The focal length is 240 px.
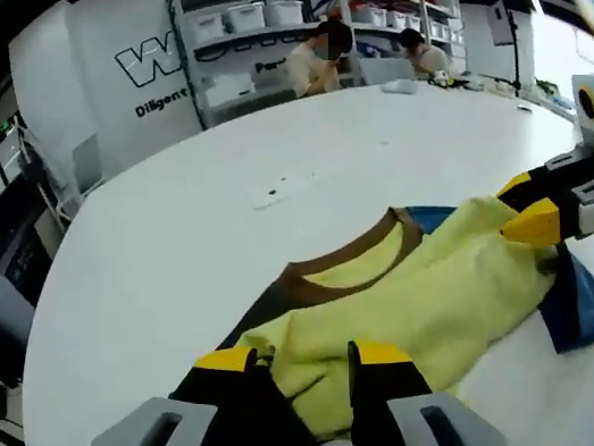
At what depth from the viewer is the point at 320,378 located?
12.4 centimetres

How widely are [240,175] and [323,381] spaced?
0.34 m

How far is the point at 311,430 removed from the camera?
97 millimetres

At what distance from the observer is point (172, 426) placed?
43 mm

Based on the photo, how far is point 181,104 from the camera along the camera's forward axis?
1.95 meters

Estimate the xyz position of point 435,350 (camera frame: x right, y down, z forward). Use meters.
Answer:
(0.079, 0.070, 0.105)

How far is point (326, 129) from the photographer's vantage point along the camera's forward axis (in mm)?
496

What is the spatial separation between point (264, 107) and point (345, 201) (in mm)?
2287

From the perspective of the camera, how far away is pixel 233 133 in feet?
2.07

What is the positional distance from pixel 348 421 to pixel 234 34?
207.5cm

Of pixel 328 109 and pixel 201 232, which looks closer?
pixel 201 232

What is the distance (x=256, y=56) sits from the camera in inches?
81.71

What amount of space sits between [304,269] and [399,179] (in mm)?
186

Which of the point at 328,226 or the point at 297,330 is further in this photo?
the point at 328,226

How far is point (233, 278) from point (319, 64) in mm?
1425

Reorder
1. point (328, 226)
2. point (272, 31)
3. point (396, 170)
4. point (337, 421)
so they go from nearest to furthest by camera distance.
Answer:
point (337, 421) → point (328, 226) → point (396, 170) → point (272, 31)

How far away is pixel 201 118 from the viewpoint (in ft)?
6.96

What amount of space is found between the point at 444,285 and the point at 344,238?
119 mm

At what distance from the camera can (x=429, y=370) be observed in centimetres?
10.0

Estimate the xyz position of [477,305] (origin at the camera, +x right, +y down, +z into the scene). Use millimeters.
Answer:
(108, 47, 107)

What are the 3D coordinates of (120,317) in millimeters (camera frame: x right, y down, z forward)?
(-189, 98, 193)

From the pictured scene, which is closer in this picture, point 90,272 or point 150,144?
point 90,272

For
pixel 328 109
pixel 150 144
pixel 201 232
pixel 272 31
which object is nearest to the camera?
pixel 201 232
